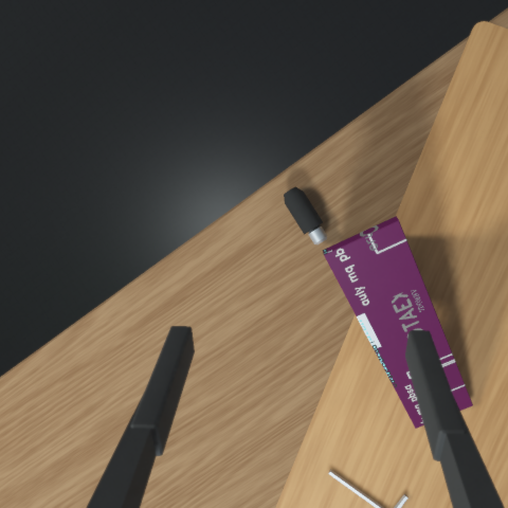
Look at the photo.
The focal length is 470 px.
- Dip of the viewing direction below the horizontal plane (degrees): 77°
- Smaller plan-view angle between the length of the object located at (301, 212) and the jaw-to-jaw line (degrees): 56°
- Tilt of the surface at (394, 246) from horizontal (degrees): 30°
